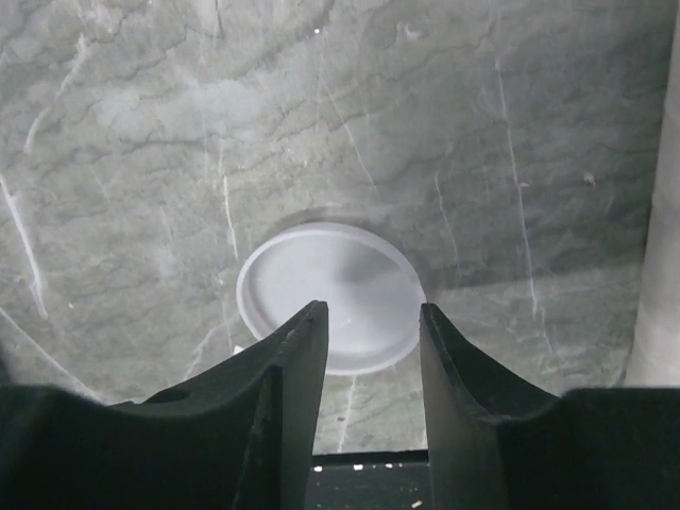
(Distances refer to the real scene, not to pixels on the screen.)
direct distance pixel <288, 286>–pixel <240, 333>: 0.034 m
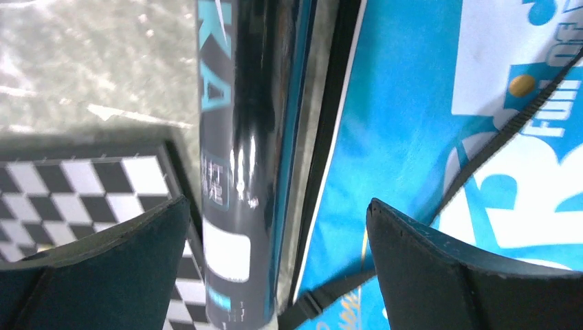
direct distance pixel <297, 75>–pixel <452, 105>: 0.092 m
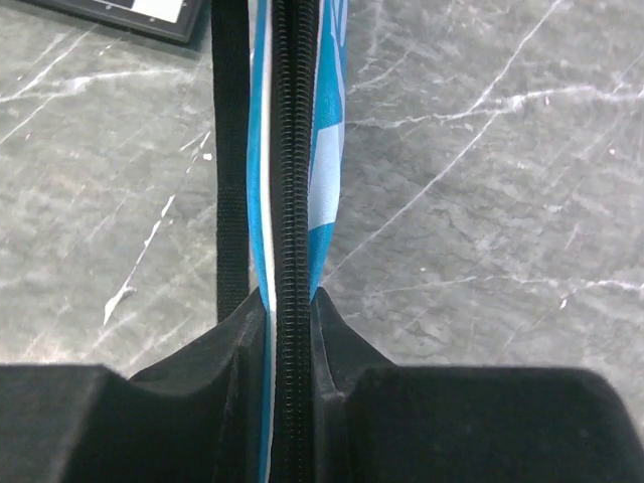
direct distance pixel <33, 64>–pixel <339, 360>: 0.394 m
